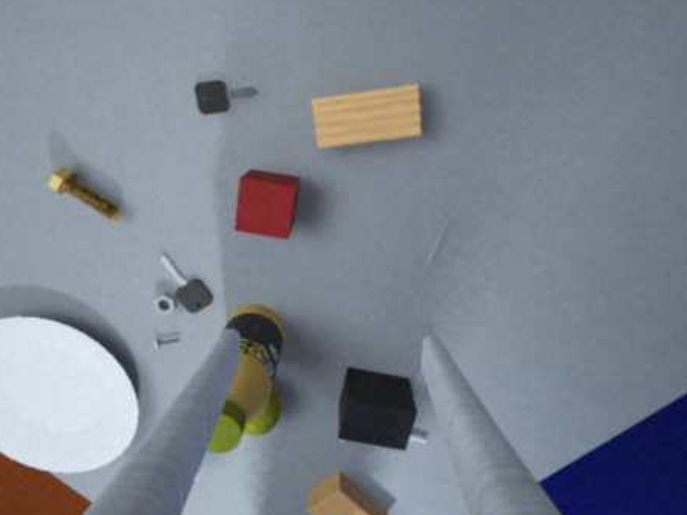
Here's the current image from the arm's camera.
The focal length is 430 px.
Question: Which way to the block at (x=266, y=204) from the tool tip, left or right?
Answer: left

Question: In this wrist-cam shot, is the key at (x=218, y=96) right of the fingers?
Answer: no

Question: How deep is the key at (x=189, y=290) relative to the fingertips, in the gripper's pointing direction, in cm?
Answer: 18.1

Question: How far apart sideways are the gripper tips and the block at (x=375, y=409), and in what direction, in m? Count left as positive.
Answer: -0.034

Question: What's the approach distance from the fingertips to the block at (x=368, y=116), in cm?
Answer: 15.4

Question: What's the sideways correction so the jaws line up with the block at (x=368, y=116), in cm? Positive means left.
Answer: -2.2

